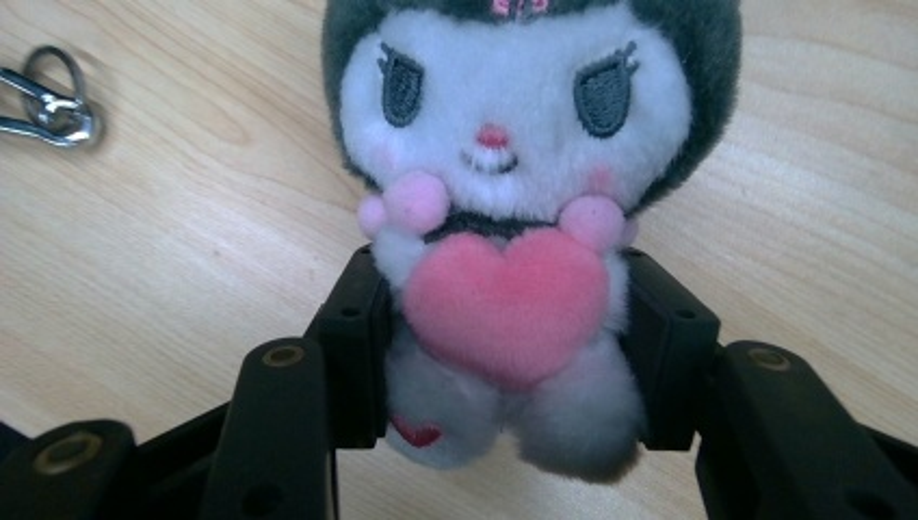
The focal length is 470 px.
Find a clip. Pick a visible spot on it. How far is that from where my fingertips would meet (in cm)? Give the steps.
Where the fingertips would meet: pixel (495, 287), depth ~ 11.2 cm
Clip: pixel (61, 124), depth ~ 15.8 cm
Forward = object depth - fingertip depth = 15.8 - 11.2 = 4.6 cm
Right of the fingertips ~ -14.3 cm
Down from the fingertips ~ -5.2 cm
Straight-line distance = sqrt(forward**2 + right**2 + down**2) = sqrt(4.6**2 + (-14.3)**2 + (-5.2)**2) = 15.9 cm
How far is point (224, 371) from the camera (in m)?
0.17
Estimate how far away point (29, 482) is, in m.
0.05
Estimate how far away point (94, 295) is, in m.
0.17
